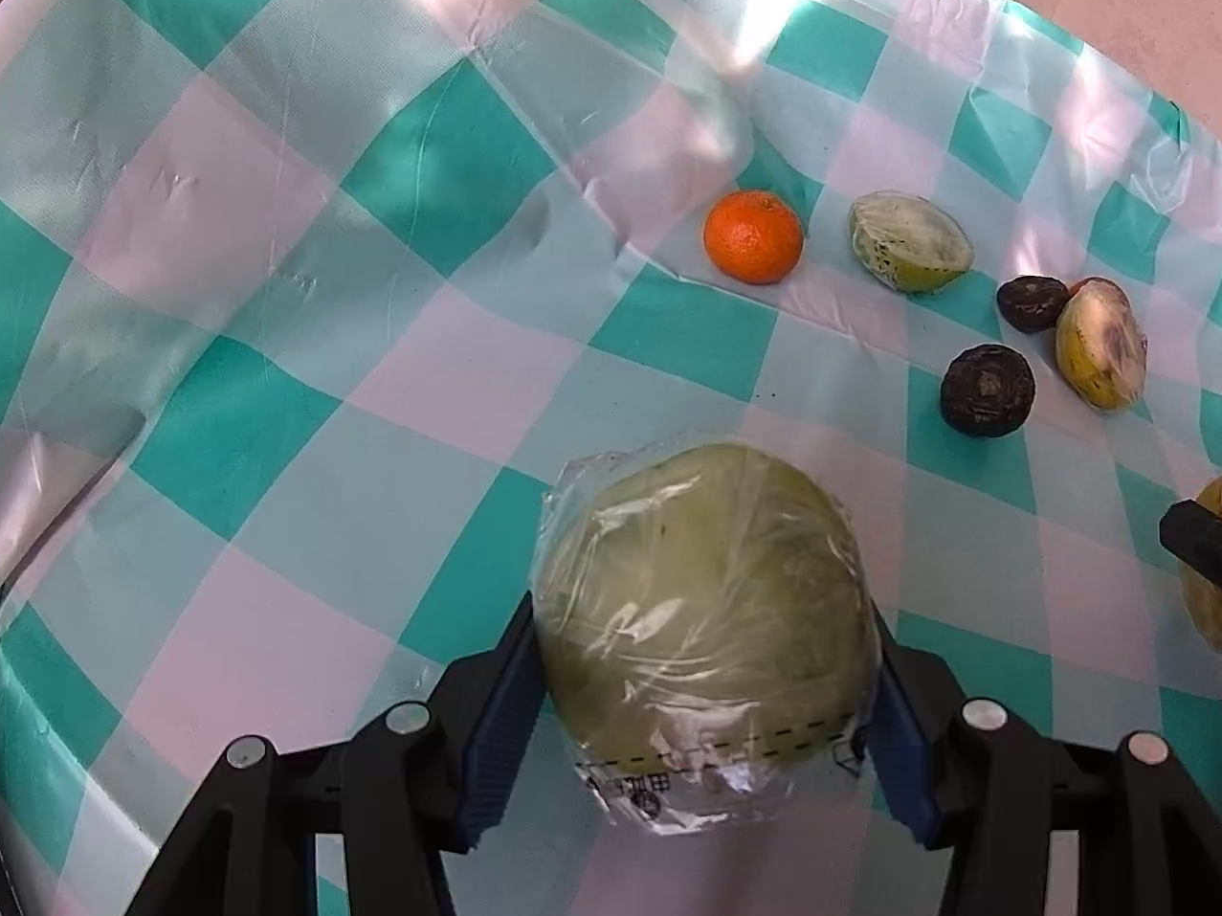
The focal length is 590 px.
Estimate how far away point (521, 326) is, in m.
0.19
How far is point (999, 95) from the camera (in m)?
0.27
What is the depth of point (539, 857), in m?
0.09
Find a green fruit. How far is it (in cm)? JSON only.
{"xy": [905, 239], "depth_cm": 24.4}
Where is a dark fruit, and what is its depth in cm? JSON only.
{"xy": [990, 386], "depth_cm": 19.8}
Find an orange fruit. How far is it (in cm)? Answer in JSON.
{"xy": [751, 234], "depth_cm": 21.7}
